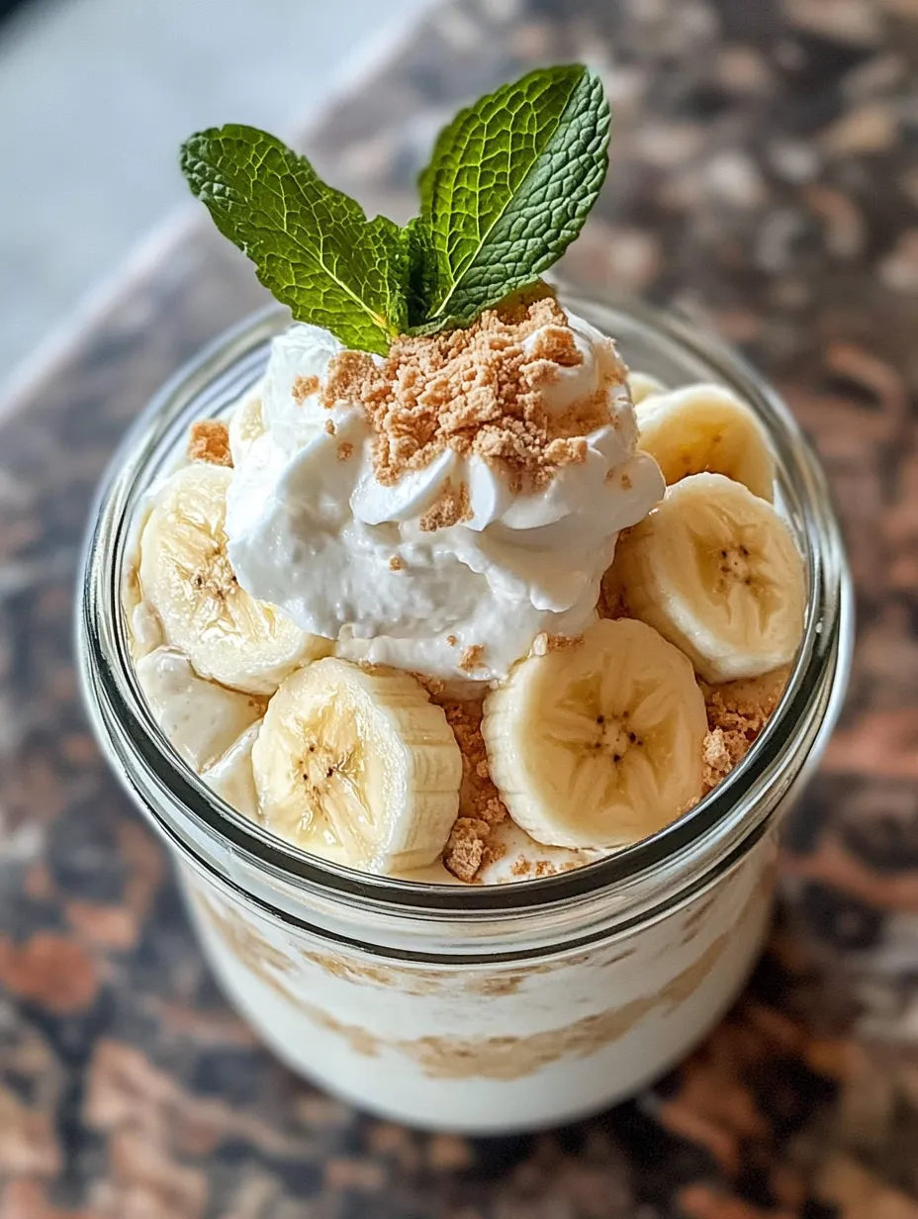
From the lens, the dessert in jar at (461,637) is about 24.6 cm away.
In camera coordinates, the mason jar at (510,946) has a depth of 24.2 cm.
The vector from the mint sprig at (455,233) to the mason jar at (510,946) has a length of 8.3 cm.
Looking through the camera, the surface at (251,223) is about 24.8 cm away.
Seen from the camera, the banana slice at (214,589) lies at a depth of 25.6 cm.
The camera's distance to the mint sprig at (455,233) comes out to 25.2 cm.
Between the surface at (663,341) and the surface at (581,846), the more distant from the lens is the surface at (663,341).
